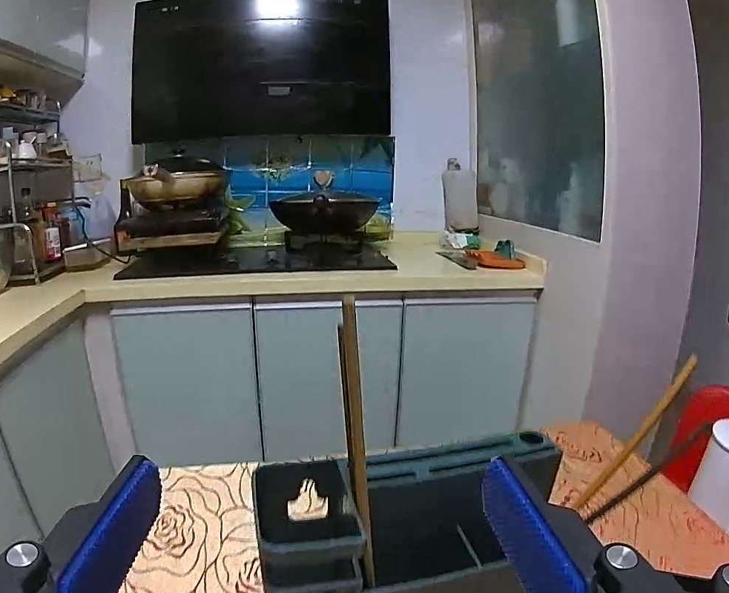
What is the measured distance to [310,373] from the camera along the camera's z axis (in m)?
1.133

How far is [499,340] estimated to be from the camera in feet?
3.931

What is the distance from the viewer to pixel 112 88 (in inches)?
52.44

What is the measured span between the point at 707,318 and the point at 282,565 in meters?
2.467

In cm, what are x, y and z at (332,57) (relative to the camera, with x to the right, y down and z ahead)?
(-8.5, -77.9, 134.3)

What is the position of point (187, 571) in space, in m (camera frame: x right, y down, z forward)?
(-0.160, 0.253, 0.346)

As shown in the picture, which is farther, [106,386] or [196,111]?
[196,111]

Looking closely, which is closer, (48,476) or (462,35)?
(48,476)

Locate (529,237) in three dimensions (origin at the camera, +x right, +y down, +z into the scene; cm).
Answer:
(47.4, -17.5, 124.7)

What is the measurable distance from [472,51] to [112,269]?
1454 mm

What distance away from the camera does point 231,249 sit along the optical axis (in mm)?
1402

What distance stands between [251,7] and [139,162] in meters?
0.662

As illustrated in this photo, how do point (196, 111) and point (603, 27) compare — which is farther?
point (196, 111)

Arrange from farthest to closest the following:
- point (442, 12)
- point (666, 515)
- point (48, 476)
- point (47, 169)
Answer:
point (442, 12), point (47, 169), point (48, 476), point (666, 515)

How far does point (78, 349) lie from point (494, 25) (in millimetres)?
1597

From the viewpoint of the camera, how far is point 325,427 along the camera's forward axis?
117.9 cm

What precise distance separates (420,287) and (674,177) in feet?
2.289

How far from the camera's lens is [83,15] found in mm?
1198

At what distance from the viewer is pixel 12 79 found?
3.159ft

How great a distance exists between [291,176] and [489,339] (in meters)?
0.860

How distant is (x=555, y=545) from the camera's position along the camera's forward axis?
76 mm

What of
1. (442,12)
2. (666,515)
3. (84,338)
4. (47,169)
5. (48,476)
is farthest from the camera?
(442,12)

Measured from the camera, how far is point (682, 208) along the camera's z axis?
0.890 m
